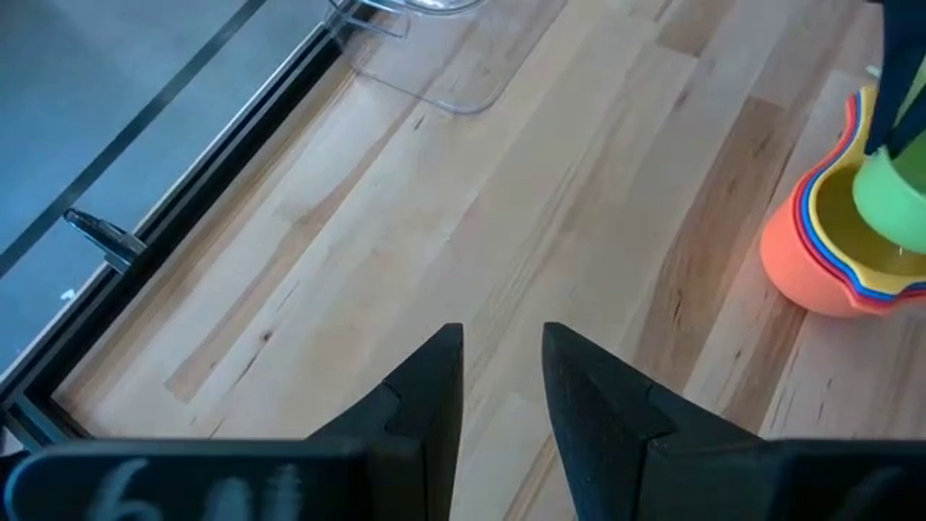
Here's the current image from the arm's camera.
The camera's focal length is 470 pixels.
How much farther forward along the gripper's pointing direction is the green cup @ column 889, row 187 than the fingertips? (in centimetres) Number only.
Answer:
11.0
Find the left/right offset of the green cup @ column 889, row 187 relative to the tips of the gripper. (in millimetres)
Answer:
right: 178
